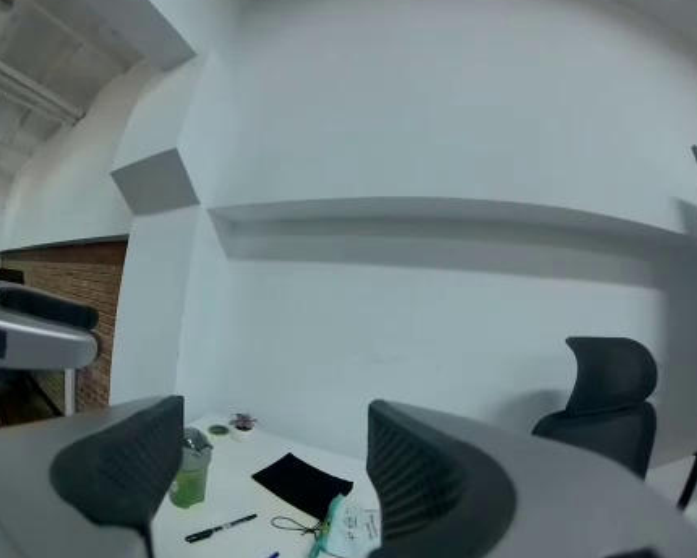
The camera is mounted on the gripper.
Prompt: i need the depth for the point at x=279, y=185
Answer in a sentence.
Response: Its depth is about 67.6 centimeters.

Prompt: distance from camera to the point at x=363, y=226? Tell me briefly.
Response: Depth: 78.9 centimeters.

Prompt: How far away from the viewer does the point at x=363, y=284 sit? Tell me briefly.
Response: About 76.3 centimeters from the camera.

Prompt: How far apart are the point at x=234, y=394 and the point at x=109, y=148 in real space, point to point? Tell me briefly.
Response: Close to 171.1 centimeters.

